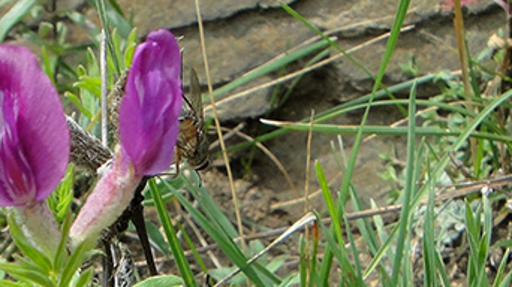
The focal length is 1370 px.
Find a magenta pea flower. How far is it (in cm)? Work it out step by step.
Position in the image: (136, 135)
Edge pixels: (92, 242), (175, 38)
Size in the image = √((175 − 92)² + (242 − 38)²) = 220 px
Physical size ≈ 3.6 cm
Depth = focal length × physical size ÷ size in the image = 1370 × 3.6 ÷ 220 = 22.4 cm
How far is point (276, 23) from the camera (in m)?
0.445
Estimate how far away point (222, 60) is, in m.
0.446
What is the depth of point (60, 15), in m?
0.437
